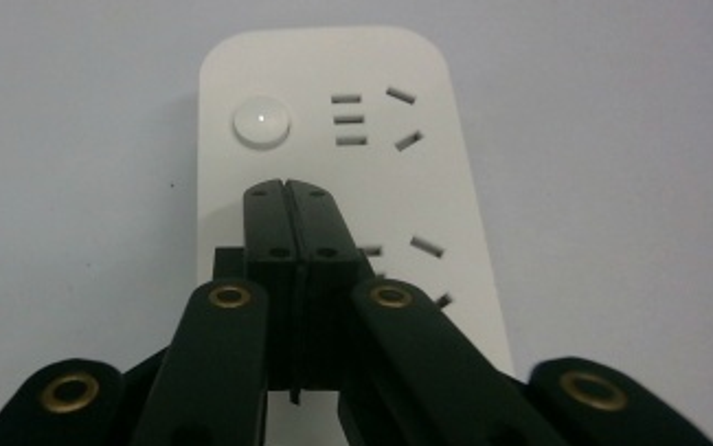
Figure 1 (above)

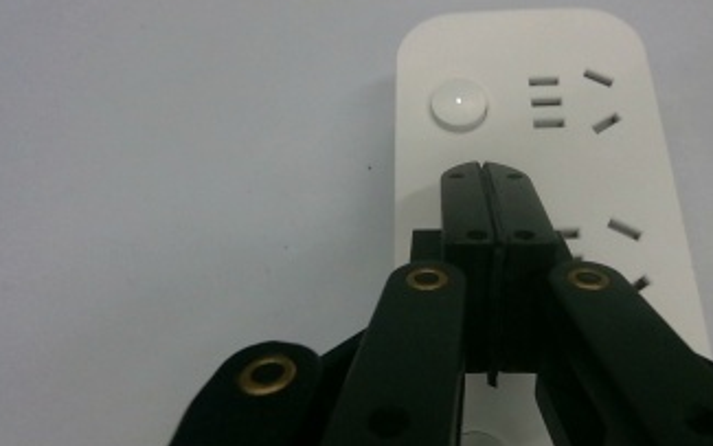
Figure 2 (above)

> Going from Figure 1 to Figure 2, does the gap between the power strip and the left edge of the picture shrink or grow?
grow
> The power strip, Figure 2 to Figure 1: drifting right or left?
left
